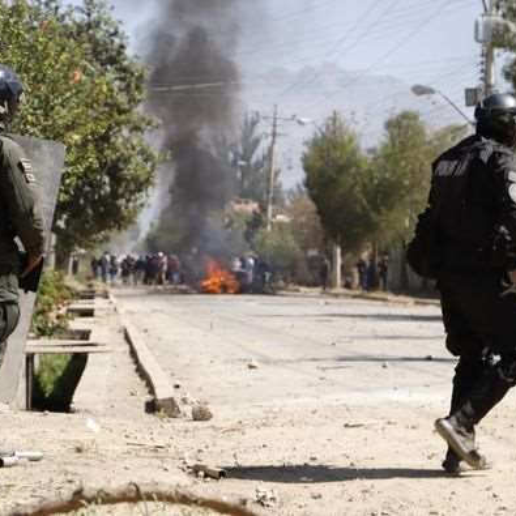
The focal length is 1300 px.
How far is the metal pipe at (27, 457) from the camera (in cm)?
597.3
